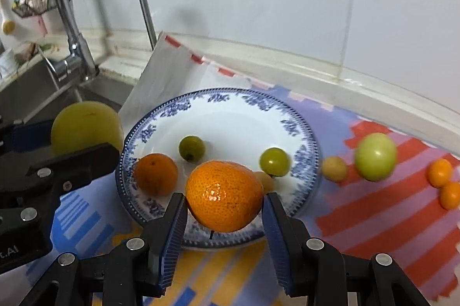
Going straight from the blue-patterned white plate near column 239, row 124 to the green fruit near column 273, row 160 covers 8.2 centimeters.
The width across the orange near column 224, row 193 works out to 4.0 centimeters.
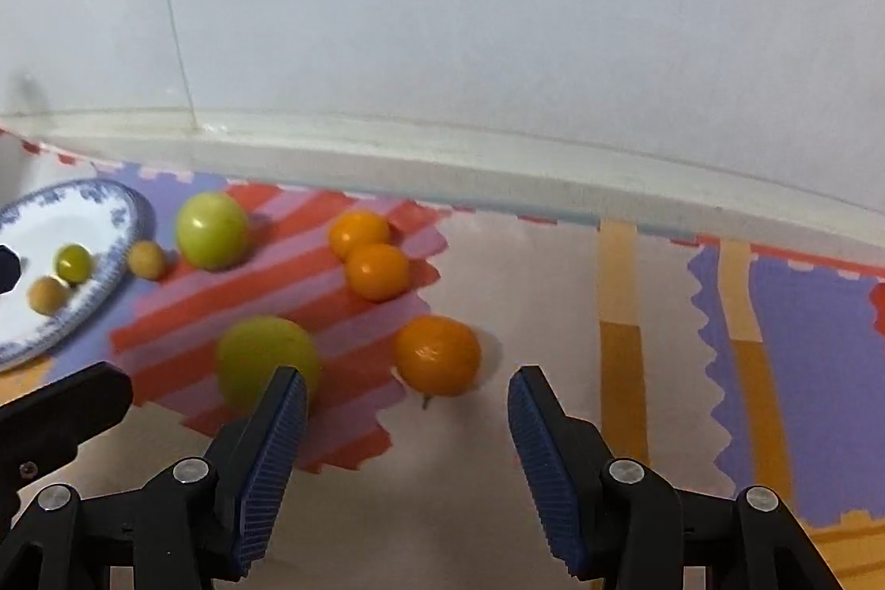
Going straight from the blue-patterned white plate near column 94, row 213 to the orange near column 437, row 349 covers 31.0 centimeters.
